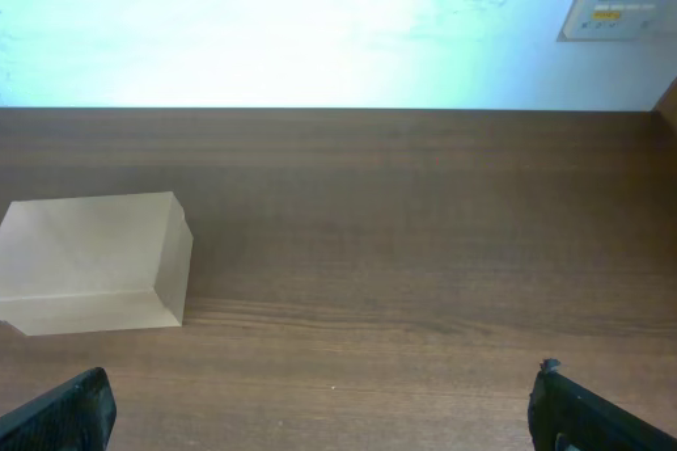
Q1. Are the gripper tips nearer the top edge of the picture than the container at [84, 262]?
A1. No.

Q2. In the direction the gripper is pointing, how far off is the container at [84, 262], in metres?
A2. About 0.324 metres.

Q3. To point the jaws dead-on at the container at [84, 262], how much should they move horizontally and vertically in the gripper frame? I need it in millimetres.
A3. 256 millimetres to the left, then 144 millimetres down.

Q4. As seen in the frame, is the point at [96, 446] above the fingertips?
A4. No.

